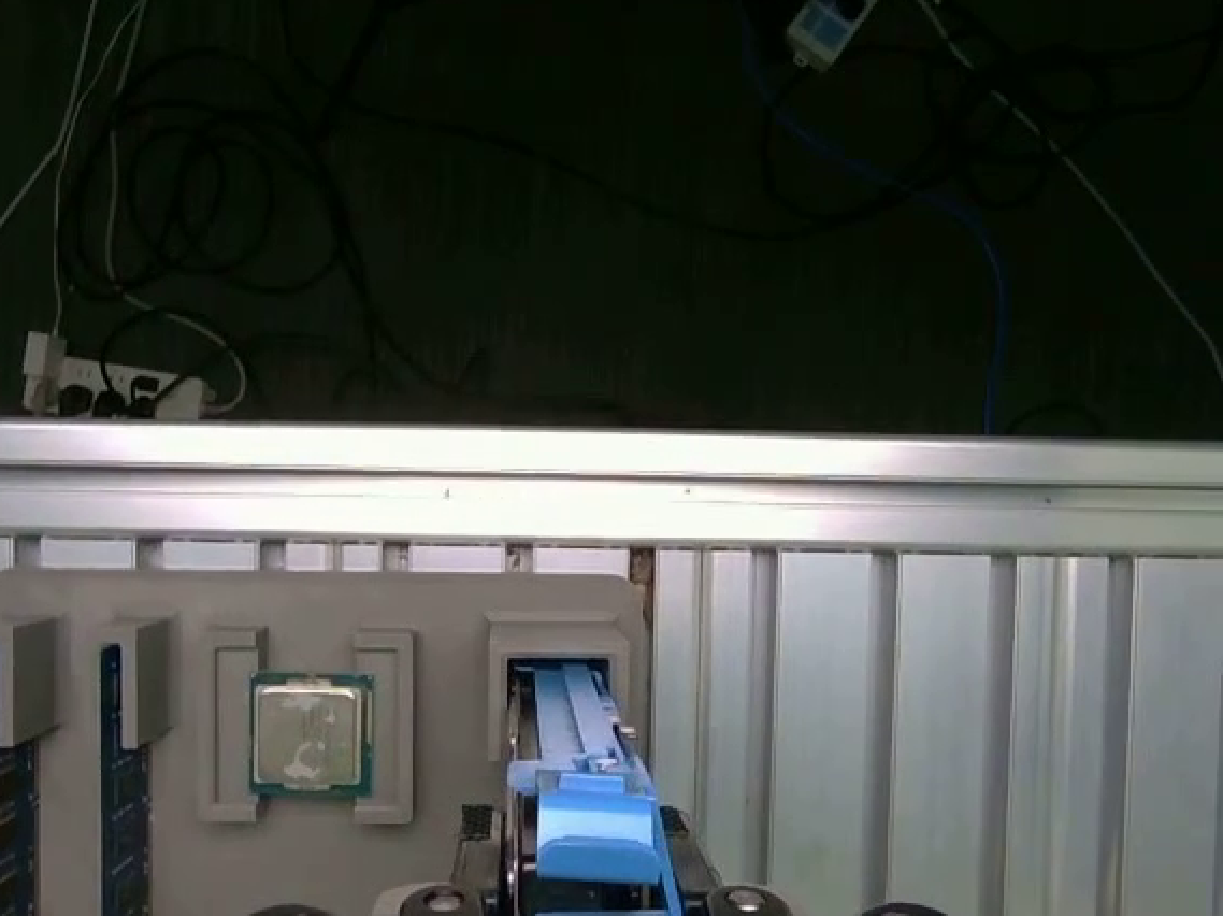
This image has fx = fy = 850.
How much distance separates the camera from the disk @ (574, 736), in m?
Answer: 0.177 m
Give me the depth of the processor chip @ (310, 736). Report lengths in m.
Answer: 0.254 m
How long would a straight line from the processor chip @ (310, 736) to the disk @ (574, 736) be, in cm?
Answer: 11.0 cm
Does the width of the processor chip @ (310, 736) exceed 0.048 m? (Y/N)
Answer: N
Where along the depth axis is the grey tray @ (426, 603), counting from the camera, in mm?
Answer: 266 mm
